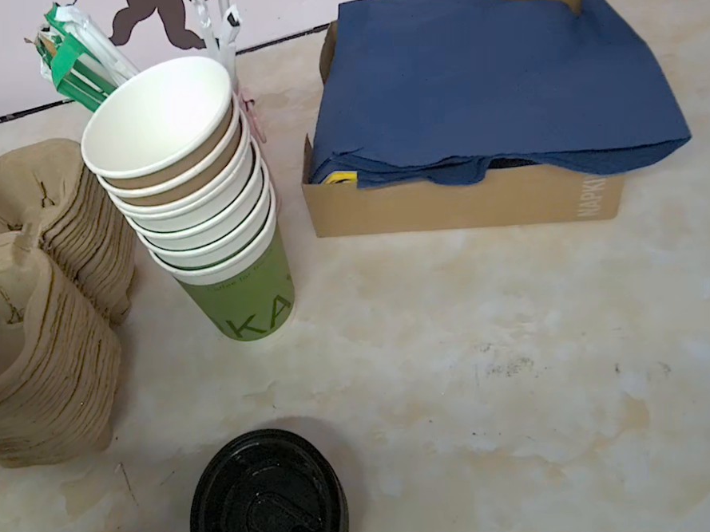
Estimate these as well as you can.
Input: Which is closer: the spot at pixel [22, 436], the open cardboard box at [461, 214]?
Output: Measured from the camera, the closer of the spot at pixel [22, 436] and the open cardboard box at [461, 214] is the spot at pixel [22, 436].
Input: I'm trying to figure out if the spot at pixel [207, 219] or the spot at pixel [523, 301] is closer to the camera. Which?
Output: When the spot at pixel [207, 219] and the spot at pixel [523, 301] are compared by distance to the camera, the closer is the spot at pixel [207, 219].
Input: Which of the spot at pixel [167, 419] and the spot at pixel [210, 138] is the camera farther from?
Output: Ranking the spot at pixel [167, 419] and the spot at pixel [210, 138] by depth, the farther comes out as the spot at pixel [167, 419].
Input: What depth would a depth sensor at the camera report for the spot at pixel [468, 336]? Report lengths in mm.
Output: Seen from the camera, the spot at pixel [468, 336] lies at a depth of 383 millimeters.
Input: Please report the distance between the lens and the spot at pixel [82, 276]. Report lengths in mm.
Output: Judging by eye, the spot at pixel [82, 276] is 363 millimeters from the camera.
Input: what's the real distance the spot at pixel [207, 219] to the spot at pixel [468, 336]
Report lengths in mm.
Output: From the spot at pixel [207, 219] to the spot at pixel [468, 336] it is 193 millimeters.
